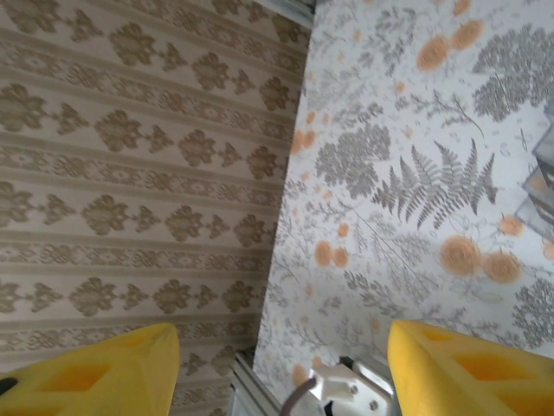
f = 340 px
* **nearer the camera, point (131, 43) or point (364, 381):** point (364, 381)
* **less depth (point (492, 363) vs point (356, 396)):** point (492, 363)
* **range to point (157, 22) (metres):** 0.562
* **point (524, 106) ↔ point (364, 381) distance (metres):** 0.282
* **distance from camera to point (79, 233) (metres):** 0.544
